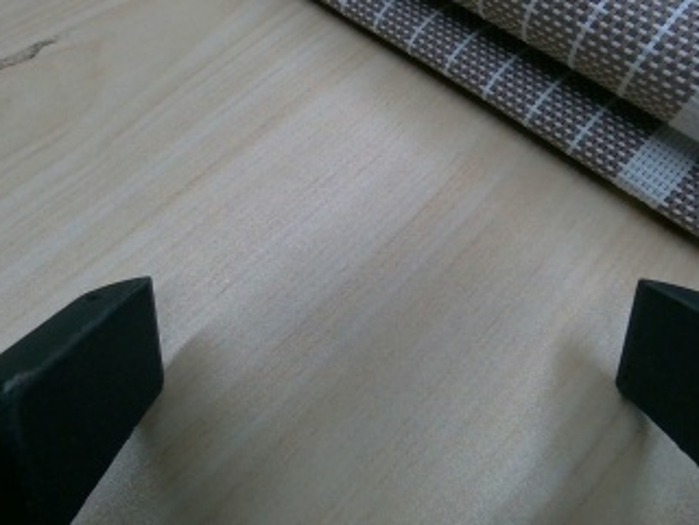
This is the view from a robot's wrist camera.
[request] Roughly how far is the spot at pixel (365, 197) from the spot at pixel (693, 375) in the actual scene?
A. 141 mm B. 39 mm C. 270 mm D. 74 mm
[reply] D
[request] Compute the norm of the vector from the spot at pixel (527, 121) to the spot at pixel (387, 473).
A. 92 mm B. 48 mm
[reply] A
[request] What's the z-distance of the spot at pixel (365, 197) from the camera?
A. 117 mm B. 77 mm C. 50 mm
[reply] A
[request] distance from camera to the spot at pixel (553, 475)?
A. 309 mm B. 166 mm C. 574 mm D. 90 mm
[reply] D
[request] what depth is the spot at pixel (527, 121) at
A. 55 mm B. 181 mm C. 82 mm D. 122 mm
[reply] D
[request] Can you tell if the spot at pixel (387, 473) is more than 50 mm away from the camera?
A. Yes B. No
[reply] A
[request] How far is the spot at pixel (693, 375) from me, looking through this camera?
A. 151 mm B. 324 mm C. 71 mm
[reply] C
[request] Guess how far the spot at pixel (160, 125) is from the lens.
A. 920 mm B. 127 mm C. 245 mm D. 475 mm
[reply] B
